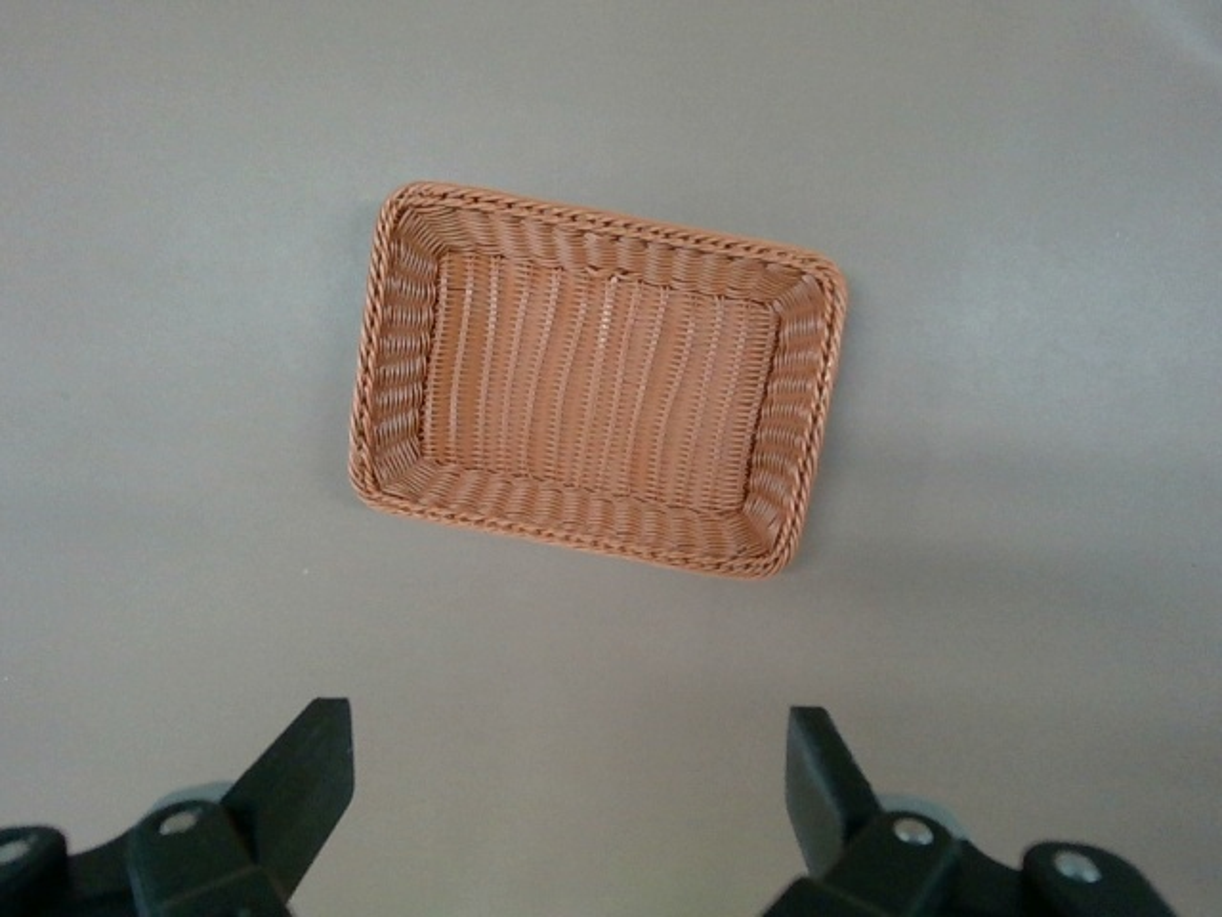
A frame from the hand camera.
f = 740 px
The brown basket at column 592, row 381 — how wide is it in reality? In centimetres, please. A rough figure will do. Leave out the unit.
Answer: 24
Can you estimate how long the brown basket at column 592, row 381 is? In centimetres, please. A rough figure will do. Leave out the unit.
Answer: 34
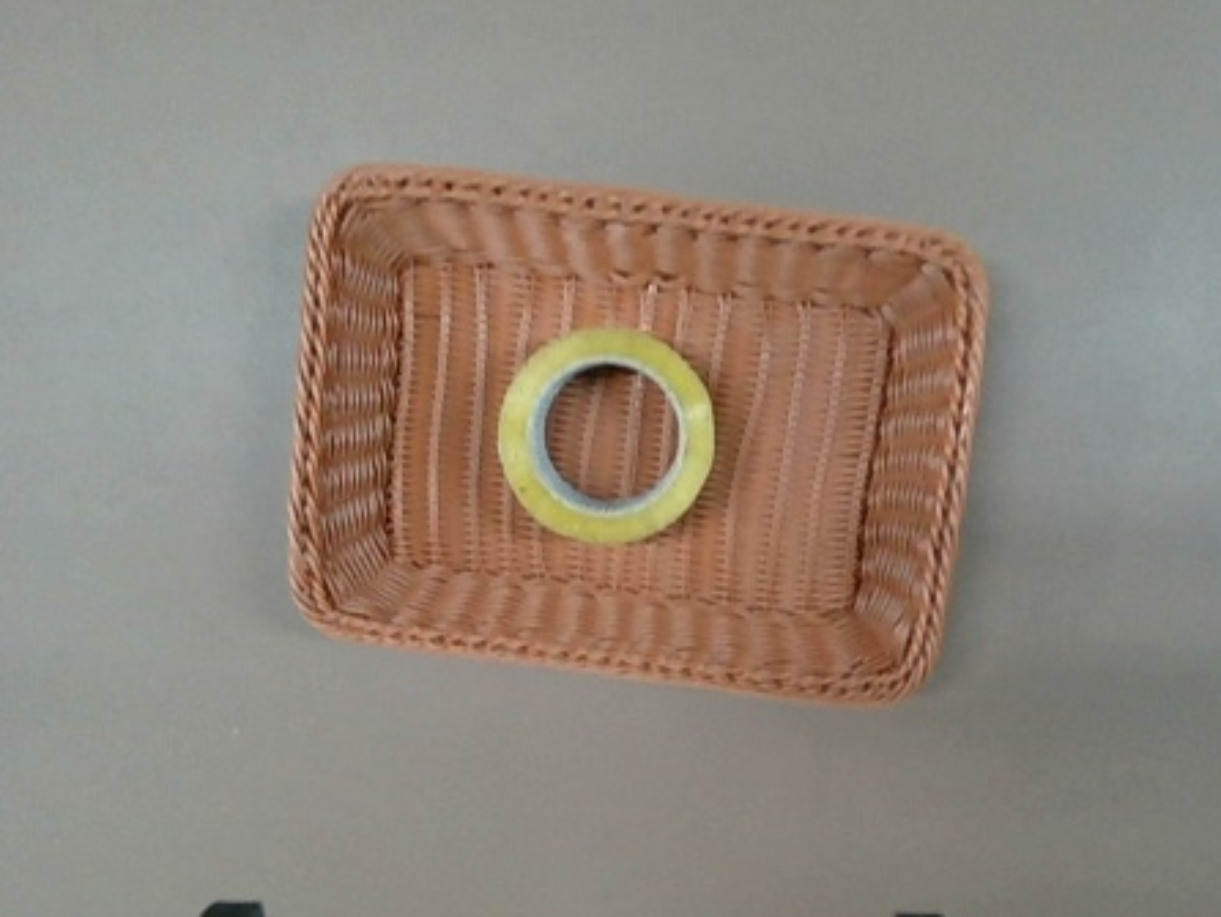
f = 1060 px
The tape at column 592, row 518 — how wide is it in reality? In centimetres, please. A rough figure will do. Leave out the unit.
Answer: 11
